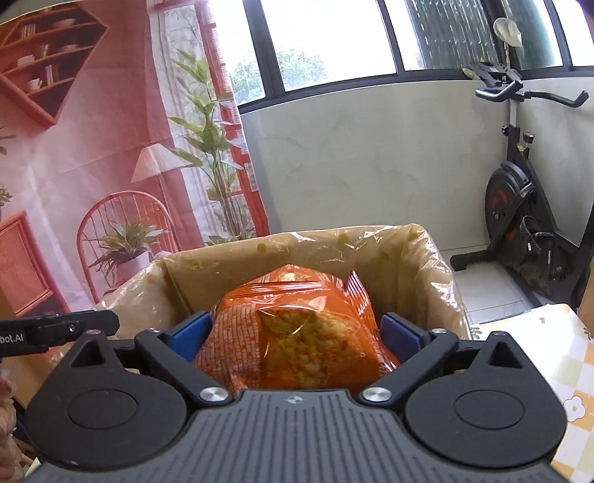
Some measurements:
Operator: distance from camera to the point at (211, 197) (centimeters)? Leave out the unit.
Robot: 117.5
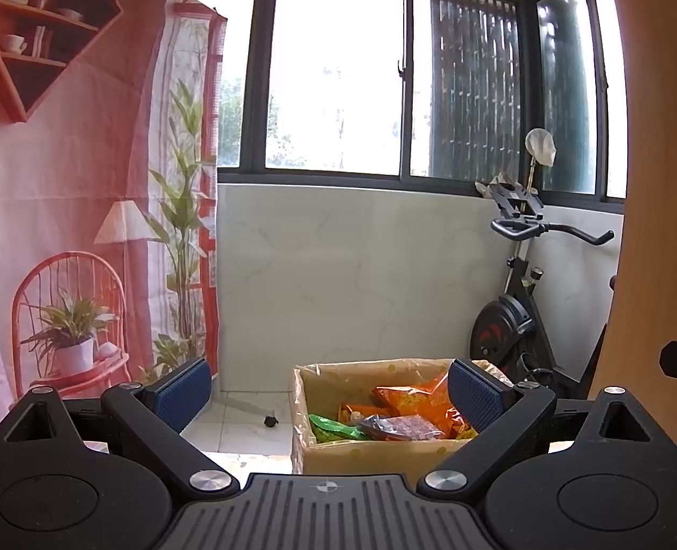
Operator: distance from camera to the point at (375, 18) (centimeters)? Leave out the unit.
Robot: 161.4
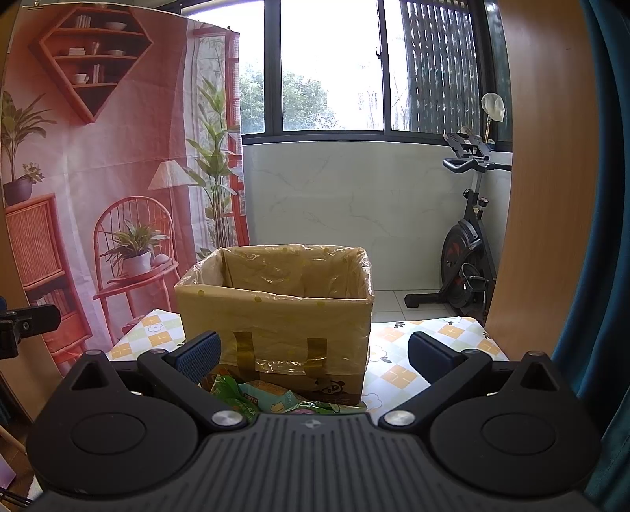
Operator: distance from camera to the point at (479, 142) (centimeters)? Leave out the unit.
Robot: 130.4
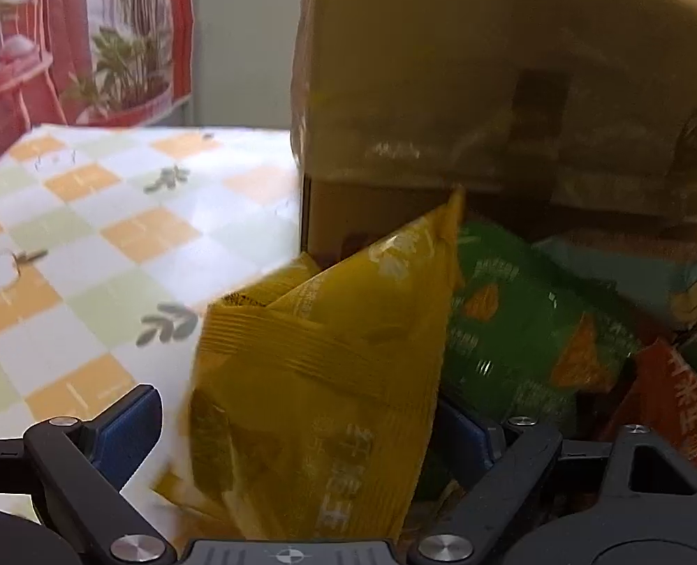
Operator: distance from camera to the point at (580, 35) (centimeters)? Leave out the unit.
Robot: 18.4
